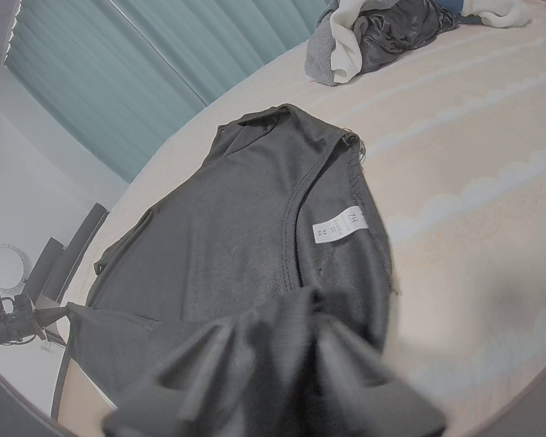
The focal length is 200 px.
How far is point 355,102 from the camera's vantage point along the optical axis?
20.6 centimetres

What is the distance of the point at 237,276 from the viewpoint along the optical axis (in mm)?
151

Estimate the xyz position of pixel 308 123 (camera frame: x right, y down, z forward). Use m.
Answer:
(0.037, -0.098, 0.194)

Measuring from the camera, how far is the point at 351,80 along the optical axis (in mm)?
249

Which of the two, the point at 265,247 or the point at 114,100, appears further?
the point at 114,100

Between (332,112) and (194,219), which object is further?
(194,219)

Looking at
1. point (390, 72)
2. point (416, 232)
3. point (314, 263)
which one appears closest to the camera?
point (416, 232)

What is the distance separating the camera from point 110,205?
203.8 centimetres

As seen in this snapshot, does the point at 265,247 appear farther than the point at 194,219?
No

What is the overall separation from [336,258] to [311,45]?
32.8cm

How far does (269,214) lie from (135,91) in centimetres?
206.6

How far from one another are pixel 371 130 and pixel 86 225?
2681 mm

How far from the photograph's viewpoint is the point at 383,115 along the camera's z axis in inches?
6.54

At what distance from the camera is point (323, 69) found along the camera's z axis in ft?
0.828

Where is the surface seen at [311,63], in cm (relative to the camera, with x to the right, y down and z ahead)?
(6.5, -25.2, 27.5)

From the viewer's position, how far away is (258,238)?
164mm

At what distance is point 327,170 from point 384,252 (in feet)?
0.293

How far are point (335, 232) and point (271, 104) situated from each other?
0.345 meters

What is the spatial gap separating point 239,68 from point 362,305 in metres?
1.704

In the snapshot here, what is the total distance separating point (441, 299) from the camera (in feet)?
0.234

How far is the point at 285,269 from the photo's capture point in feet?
0.427

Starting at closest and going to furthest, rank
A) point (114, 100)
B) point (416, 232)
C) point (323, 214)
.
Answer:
point (416, 232) → point (323, 214) → point (114, 100)

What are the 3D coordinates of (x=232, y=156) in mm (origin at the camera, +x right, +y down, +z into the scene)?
(-61, -93, 293)
